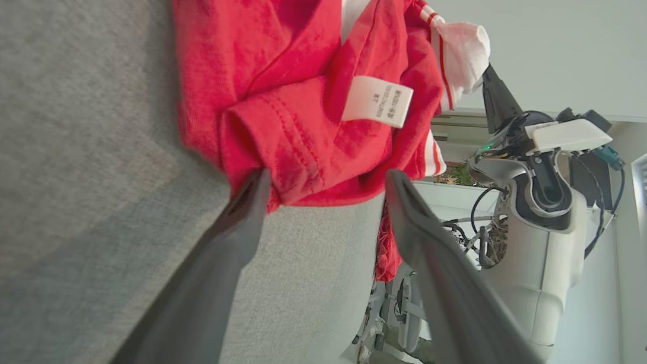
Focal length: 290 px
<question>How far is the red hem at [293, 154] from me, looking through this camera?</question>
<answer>Approximately 10.2 centimeters.</answer>
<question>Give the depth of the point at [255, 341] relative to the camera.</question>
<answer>It's roughly 19.0 centimeters from the lens.</answer>
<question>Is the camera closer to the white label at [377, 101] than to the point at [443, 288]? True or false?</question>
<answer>False</answer>
